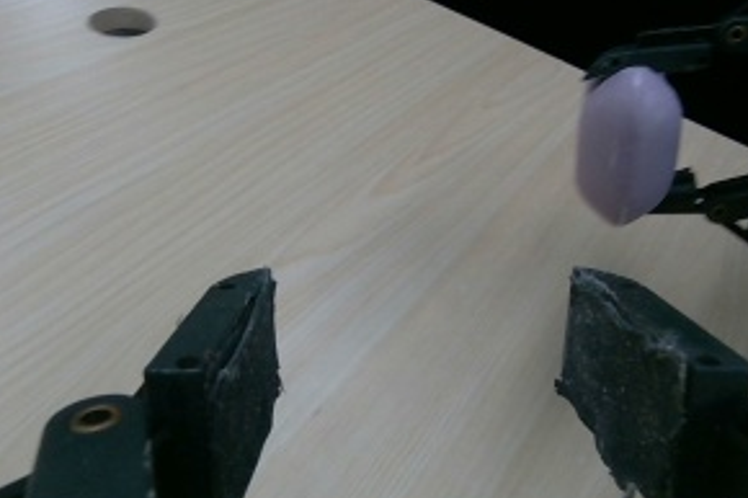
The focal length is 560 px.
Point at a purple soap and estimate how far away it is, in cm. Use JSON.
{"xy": [630, 117], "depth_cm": 18.3}
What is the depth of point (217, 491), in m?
0.071
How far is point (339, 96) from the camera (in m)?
0.426
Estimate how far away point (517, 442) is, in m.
0.254
